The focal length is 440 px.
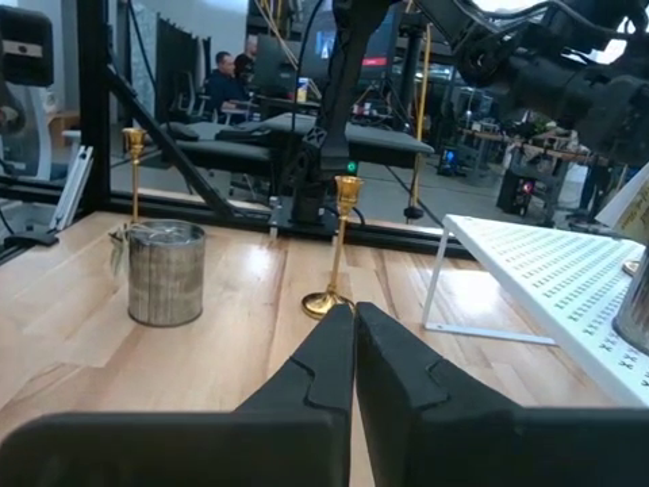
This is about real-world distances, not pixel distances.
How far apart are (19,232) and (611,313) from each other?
69.1 cm

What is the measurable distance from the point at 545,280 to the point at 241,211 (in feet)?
1.832

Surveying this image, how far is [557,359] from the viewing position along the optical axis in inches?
19.62

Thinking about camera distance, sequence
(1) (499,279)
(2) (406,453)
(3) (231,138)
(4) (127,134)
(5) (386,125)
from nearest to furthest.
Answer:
(2) (406,453)
(1) (499,279)
(4) (127,134)
(3) (231,138)
(5) (386,125)

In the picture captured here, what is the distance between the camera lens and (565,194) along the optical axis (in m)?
4.070

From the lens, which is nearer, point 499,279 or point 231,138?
point 499,279

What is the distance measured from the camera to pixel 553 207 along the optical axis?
3.935 metres

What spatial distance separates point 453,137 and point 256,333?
424.7 cm

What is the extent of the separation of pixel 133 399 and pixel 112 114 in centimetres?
54.7

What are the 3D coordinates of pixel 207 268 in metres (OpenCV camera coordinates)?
(-0.157, 0.034, 0.587)

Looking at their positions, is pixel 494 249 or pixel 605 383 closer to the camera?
pixel 605 383

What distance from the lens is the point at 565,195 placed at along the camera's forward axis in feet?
13.370

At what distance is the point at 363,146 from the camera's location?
3.758 ft

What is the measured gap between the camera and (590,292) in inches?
12.77

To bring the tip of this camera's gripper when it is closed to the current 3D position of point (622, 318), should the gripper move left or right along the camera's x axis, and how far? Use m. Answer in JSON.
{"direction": "right", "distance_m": 0.168}

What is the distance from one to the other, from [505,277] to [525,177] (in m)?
4.125

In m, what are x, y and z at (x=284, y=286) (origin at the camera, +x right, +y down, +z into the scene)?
(-0.052, 0.055, 0.571)

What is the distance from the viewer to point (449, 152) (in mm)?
4386

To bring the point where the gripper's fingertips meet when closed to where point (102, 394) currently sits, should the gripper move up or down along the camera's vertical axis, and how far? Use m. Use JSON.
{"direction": "down", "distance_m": 0.099}

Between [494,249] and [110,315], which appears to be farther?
[110,315]

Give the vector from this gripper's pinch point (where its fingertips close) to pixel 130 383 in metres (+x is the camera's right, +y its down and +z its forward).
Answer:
(-0.167, 0.096, 0.247)

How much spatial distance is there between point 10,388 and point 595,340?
40.6 centimetres

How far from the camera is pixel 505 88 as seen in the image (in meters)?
0.466

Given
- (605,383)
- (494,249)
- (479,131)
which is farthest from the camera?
(479,131)

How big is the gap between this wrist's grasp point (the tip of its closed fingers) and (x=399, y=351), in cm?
3.1

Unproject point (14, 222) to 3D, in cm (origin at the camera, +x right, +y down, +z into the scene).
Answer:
(-46.8, -3.2, 64.7)

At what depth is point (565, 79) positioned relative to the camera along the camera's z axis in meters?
0.414
